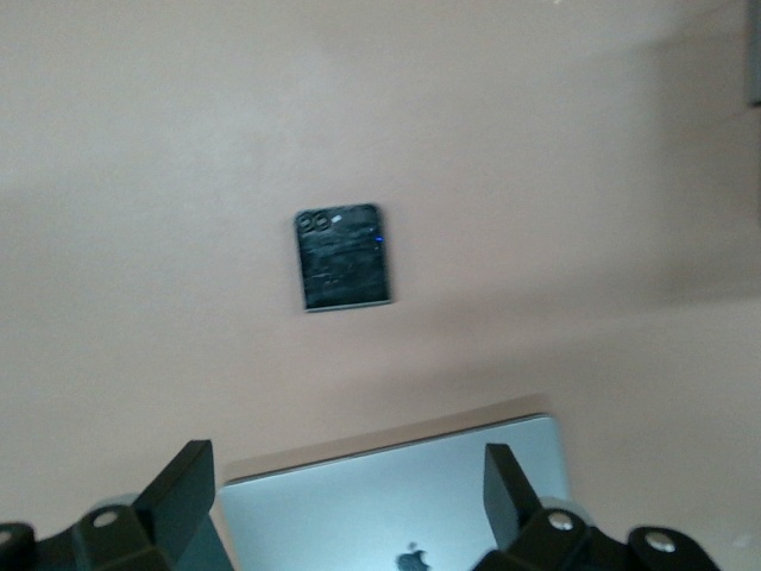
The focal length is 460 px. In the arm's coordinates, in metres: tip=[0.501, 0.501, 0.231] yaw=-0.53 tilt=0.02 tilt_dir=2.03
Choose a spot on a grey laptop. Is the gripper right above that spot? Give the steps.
Grey laptop: at (391, 513)
Spot straight below the gripper: (372, 328)
Gap right in the image ~ 0.014 m
Gap up in the image ~ -0.167 m
Image right, in the arm's axes = (cos(yaw), sin(yaw)) = (cos(-0.53), sin(-0.53)) = (0.863, -0.506)
Image up, in the arm's axes = (-sin(yaw), cos(yaw)) = (0.506, 0.863)
Move = gap right * image right + gap up * image up = 0.014 * (0.863, -0.506) + (-0.167) * (0.506, 0.863) = (-0.072, -0.151) m
Target = tip + move = (0.501, 0.501) + (-0.072, -0.151) = (0.429, 0.350) m
Length of the move = sqrt((-0.072)**2 + (-0.151)**2) = 0.167 m
Lined up (within 0.02 m)? 0.167 >= 0.02, so no
